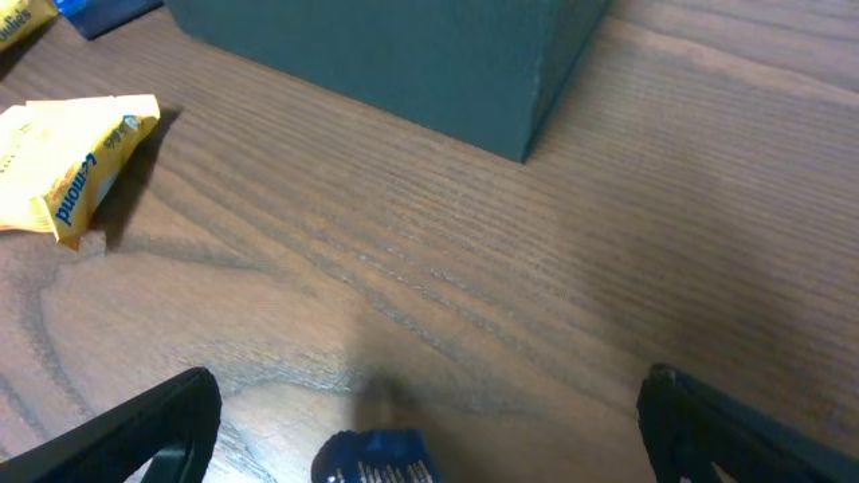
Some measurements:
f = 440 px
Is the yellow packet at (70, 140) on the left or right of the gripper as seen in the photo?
left
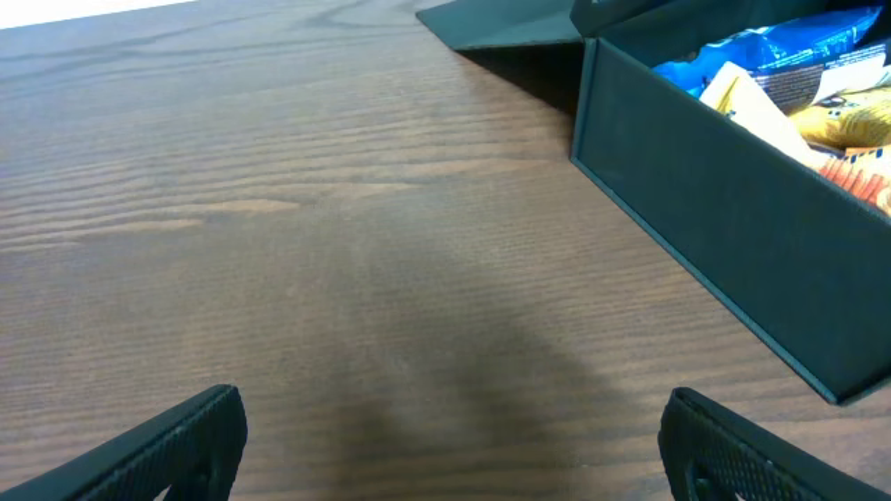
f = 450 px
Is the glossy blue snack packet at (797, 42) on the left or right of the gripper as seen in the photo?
right
